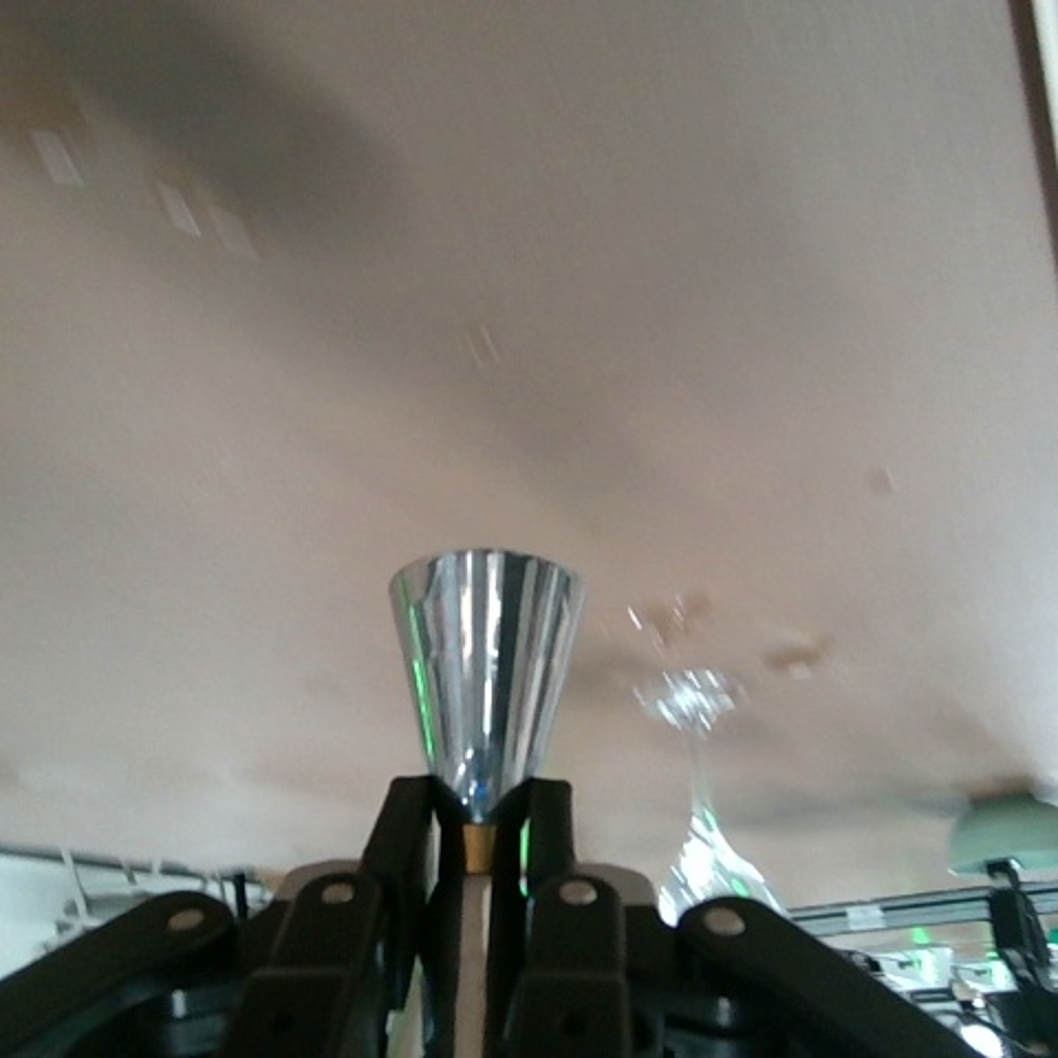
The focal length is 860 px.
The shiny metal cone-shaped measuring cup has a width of 3.0 cm.
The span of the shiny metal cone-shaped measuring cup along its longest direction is 4.2 cm.
